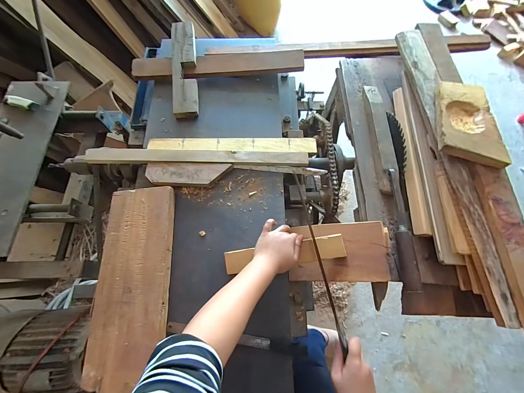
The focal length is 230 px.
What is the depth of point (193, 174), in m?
0.60
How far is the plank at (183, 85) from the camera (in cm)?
71.0
